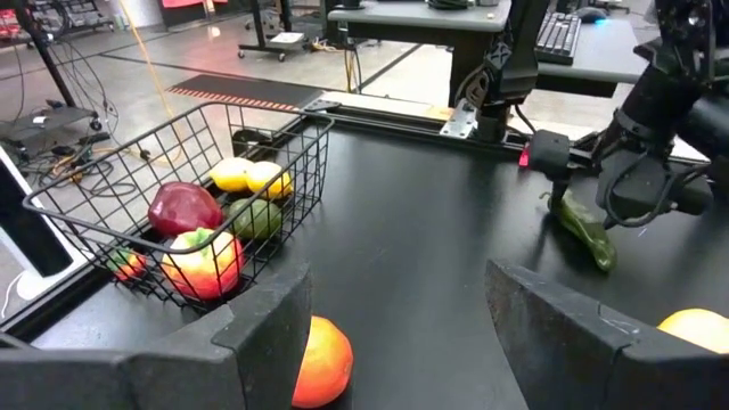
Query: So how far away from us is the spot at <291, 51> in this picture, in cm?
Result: Estimated at 417.7 cm.
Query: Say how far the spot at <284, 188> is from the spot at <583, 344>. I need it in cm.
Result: 47.7 cm or so.
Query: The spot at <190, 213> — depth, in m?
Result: Roughly 0.441 m from the viewpoint.
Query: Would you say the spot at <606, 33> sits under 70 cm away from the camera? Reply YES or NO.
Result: NO.
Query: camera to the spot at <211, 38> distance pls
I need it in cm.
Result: I'd say 479.4 cm.
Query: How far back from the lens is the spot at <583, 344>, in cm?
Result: Maybe 6.5 cm.
